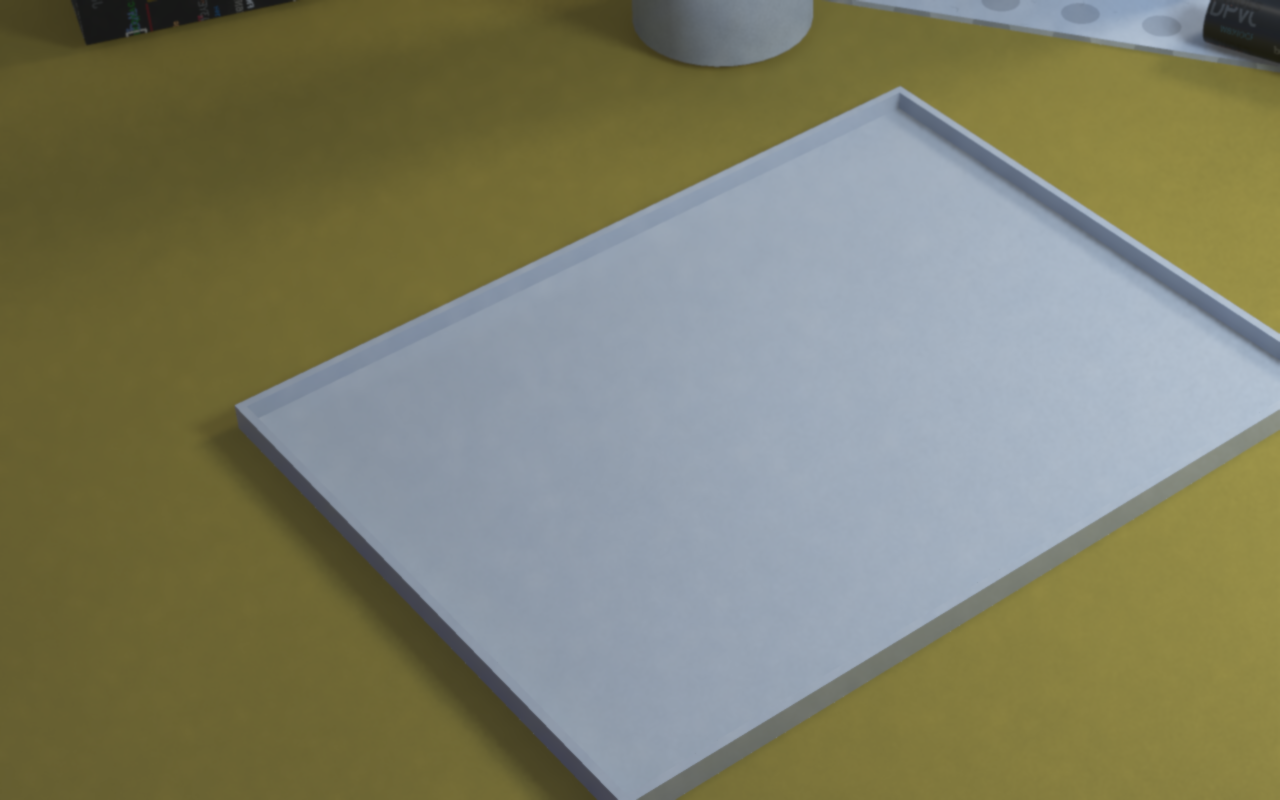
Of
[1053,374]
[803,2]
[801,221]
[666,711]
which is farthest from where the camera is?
[803,2]

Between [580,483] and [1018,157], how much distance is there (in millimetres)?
248

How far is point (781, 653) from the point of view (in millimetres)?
774

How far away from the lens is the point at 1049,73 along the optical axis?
1.014 m

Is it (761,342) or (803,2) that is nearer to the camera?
(761,342)

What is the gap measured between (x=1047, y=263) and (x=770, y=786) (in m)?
0.267

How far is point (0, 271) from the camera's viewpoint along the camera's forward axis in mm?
939

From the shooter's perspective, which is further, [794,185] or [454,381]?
[794,185]

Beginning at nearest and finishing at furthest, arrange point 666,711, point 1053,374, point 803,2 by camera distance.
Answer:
point 666,711, point 1053,374, point 803,2

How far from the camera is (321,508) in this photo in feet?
2.725

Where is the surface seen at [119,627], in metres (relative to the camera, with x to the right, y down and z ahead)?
(-0.167, 0.073, 0.796)

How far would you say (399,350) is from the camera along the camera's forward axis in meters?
0.891

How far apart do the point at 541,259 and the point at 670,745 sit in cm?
23.4

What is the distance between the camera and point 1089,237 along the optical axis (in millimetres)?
926

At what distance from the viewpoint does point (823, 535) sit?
2.665 ft

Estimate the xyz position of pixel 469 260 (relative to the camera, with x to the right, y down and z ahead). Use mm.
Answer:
(-64, -52, 934)

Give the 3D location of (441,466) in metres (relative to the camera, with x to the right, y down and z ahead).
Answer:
(-0.067, 0.023, 0.844)

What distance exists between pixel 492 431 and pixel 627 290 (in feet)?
0.290

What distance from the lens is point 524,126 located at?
998mm

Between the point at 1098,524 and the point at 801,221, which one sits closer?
the point at 1098,524

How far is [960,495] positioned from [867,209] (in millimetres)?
160

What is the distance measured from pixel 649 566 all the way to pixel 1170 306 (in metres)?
0.226

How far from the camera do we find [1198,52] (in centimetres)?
101.6
